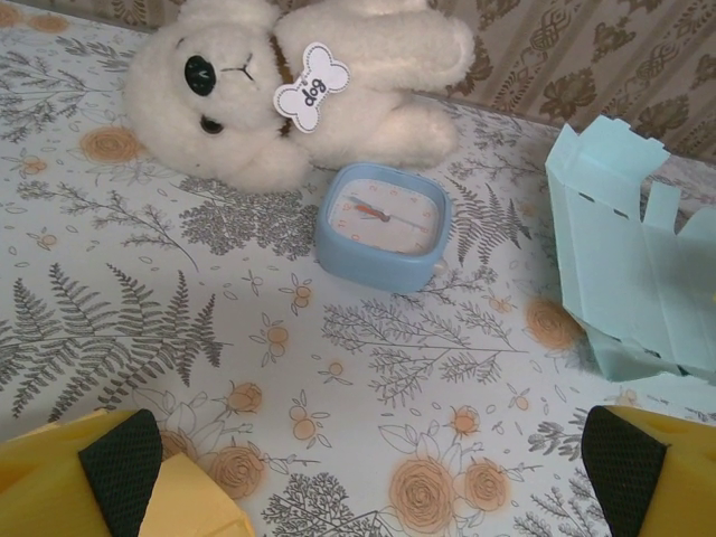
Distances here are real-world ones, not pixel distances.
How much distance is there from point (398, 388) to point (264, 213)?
0.533 ft

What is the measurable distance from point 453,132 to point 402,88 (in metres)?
0.052

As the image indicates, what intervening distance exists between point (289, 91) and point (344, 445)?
0.223 meters

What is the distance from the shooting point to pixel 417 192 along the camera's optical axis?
0.337m

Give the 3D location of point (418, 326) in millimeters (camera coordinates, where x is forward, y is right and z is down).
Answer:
(313, 41, 41)

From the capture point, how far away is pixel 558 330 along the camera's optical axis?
13.60 inches

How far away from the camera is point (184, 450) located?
0.230m

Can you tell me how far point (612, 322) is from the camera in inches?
14.20

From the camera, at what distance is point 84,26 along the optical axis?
395 mm

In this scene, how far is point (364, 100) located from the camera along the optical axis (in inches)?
12.21

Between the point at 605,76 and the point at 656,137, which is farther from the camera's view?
the point at 656,137

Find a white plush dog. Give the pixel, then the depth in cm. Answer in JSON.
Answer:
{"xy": [280, 90], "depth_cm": 27.8}

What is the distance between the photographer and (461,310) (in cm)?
33.1

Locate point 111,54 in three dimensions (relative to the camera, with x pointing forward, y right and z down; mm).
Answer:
(384, -223, -191)

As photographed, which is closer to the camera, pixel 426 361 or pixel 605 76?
pixel 426 361

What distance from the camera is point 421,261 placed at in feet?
0.926

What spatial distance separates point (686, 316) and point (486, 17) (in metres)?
0.350

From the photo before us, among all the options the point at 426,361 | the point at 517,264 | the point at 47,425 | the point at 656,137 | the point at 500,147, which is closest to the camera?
the point at 47,425

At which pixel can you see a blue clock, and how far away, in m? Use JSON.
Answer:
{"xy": [384, 226], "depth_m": 0.312}
